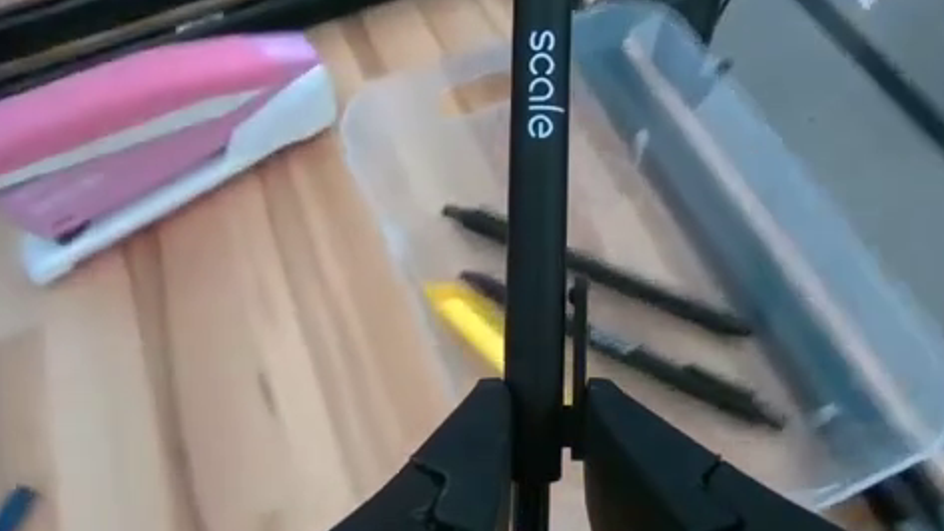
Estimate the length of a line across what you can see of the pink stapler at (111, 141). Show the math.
Physical size ~ 7.2 cm
Edges: (86, 70), (141, 226)
Size in pixels = sqrt((141 - 86)**2 + (226 - 70)**2) = 165 px
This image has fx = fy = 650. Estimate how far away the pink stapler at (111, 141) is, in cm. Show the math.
Depth = focal length * physical size / size in pixels = 650 * 7.2 / 165 = 28.4 cm
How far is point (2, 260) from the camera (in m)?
0.313
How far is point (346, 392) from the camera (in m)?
0.275
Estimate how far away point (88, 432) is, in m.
0.272
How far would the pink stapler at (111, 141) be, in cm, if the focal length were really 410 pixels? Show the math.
Depth = focal length * physical size / size in pixels = 410 * 7.2 / 165 = 17.9 cm
